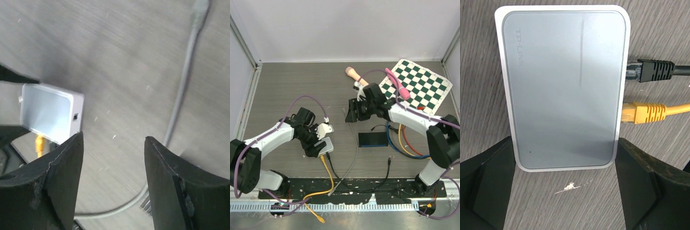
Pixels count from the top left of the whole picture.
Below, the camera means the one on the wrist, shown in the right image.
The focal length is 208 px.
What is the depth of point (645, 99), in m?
0.16
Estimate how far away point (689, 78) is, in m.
0.16
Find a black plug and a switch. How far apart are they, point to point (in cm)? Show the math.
Black plug: at (652, 71), depth ~ 13.1 cm
Switch: at (563, 86), depth ~ 11.9 cm
Difference in the image plane ~ 5.7 cm
Depth difference = 13.1 - 11.9 = 1.2 cm
Distance = sqrt(difference in the image plane**2 + depth difference**2) = sqrt(5.7**2 + 1.2**2) = 5.8 cm
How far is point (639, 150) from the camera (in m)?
0.11
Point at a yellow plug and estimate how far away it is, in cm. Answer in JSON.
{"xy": [645, 112], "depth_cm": 13.8}
